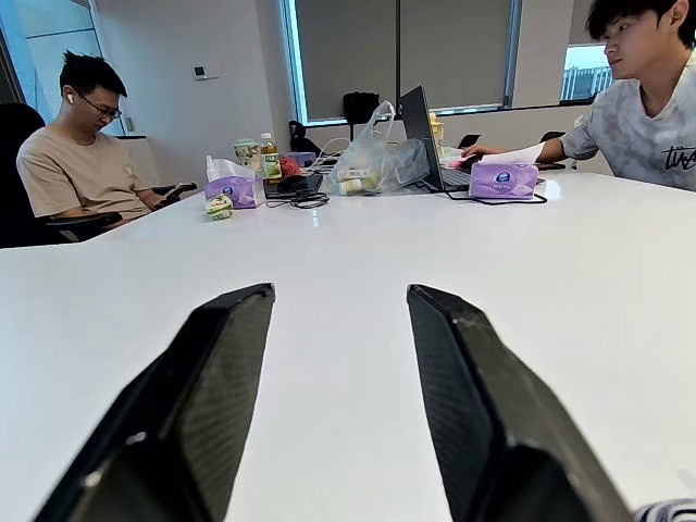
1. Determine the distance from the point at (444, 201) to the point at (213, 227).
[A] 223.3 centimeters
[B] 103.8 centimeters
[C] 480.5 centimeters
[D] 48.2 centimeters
[D]
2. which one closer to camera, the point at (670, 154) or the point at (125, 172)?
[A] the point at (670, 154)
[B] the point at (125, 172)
[A]
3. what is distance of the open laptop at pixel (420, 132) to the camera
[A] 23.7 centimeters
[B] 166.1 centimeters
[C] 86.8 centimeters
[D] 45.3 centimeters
[C]
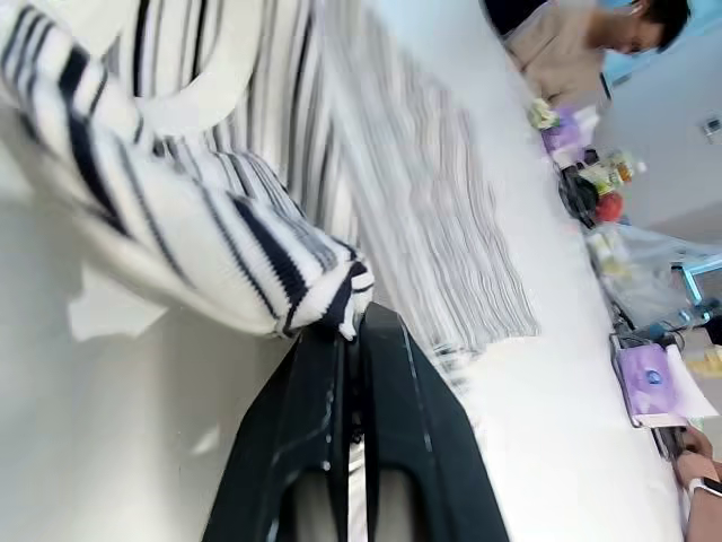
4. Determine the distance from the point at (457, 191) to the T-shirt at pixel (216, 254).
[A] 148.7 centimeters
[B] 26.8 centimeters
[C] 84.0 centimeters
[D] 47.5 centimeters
[B]
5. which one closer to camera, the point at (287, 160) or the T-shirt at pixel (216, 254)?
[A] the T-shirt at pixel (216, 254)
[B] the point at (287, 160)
[A]
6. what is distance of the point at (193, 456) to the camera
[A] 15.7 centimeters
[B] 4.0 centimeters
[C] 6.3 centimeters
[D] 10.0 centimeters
[D]
